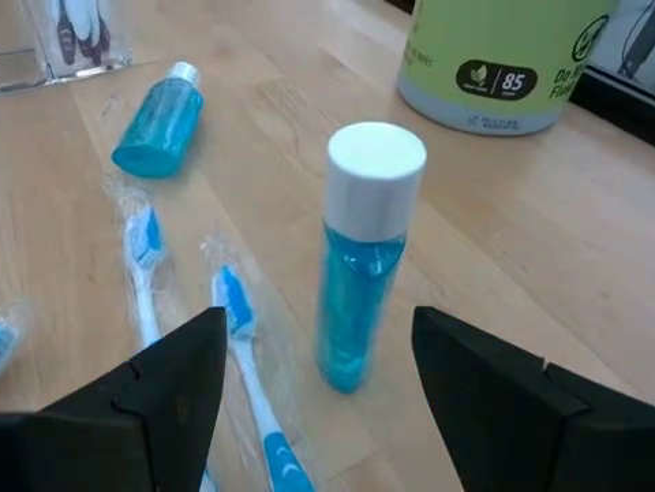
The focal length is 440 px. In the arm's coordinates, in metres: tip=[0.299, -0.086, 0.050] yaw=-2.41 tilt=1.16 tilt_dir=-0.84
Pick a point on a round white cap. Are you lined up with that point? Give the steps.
Round white cap: at (375, 166)
Spot straight below the gripper: (311, 417)
Gap right in the picture ≈ 0.011 m
Gap up in the picture ≈ 0.015 m
Picture right, in the arm's axes = (cos(yaw), sin(yaw)) = (cos(-2.41), sin(-2.41)) = (-0.744, -0.668)
Picture up, in the arm's axes = (-sin(yaw), cos(yaw)) = (0.668, -0.744)
Move = gap right × picture right + gap up × picture up = 0.011 × (-0.744, -0.668) + 0.015 × (0.668, -0.744) = (0.002, -0.019) m
New position = tip + move = (0.299, -0.086) + (0.002, -0.019) = (0.301, -0.105) m
Distance to move = √(0.002² + (-0.019)²) = 0.019 m
Lined up (within 0.02 m)? 0.019 < 0.02, so yes
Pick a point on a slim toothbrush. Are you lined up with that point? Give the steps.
Slim toothbrush: at (224, 286)
Spot straight below the gripper: (311, 417)
Gap right in the picture ≈ -0.031 m
Gap up in the picture ≈ 0.042 m
Picture right, in the arm's axes = (cos(yaw), sin(yaw)) = (cos(-2.41), sin(-2.41)) = (-0.744, -0.668)
Picture up, in the arm's axes = (-sin(yaw), cos(yaw)) = (0.668, -0.744)
Move = gap right × picture right + gap up × picture up = -0.031 × (-0.744, -0.668) + 0.042 × (0.668, -0.744) = (0.051, -0.011) m
New position = tip + move = (0.299, -0.086) + (0.051, -0.011) = (0.350, -0.097) m
Distance to move = √(0.051² + (-0.011)²) = 0.052 m
Lined up (within 0.02 m)? 0.052 ≥ 0.02, so no
